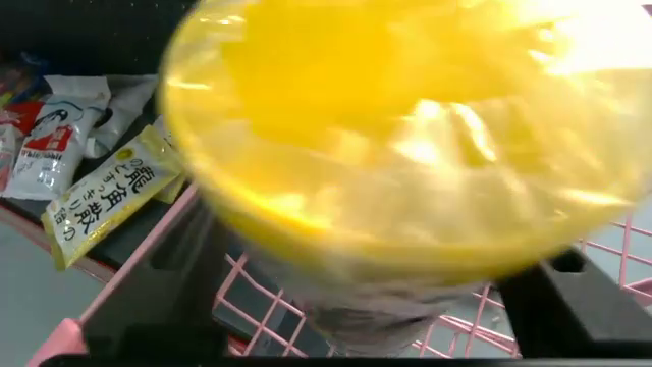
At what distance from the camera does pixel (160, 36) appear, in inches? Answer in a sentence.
In camera coordinates, pixel (160, 36) has a depth of 19.5 in.
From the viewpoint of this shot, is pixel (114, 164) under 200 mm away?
no
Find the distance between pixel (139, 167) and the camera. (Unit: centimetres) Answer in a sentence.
Pixel (139, 167) lies at roughly 46.3 cm from the camera.
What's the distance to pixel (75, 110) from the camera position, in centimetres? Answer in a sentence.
The z-distance from the camera to pixel (75, 110) is 53.5 cm.
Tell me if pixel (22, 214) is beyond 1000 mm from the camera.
no
